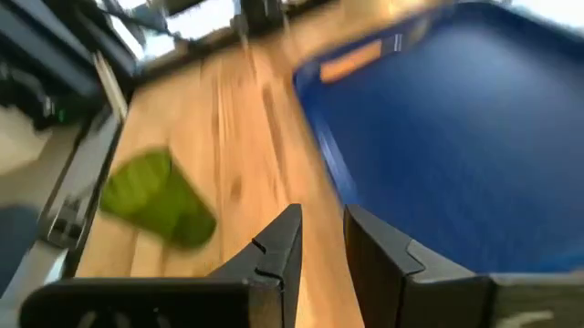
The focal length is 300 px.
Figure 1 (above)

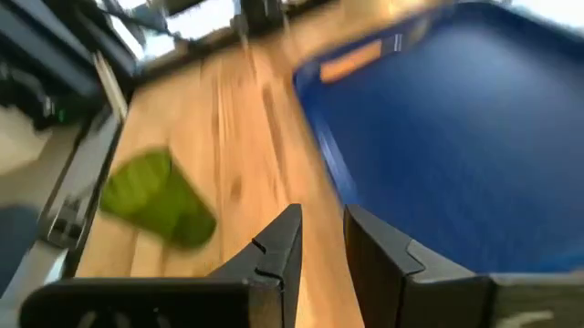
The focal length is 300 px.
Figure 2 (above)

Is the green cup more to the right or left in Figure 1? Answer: left
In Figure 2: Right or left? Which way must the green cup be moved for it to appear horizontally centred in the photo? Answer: right
